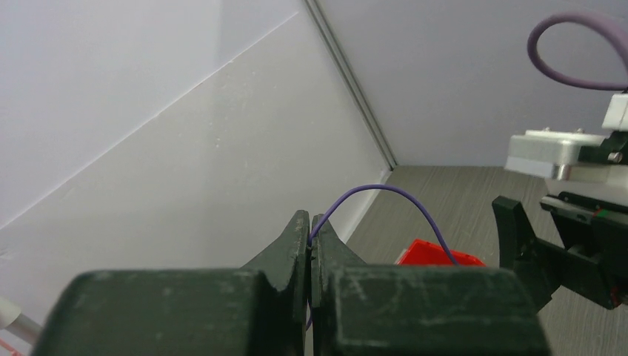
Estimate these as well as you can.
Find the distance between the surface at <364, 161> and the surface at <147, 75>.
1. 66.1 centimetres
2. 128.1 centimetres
1
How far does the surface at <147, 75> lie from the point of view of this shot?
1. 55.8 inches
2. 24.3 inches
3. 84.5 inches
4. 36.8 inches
2
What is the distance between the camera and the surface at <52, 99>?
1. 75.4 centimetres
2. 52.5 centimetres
2
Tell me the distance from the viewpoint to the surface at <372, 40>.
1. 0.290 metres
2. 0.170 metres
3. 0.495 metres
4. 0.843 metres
4
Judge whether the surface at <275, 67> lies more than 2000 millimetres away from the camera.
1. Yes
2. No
2
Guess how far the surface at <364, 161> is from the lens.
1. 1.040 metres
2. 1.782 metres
1
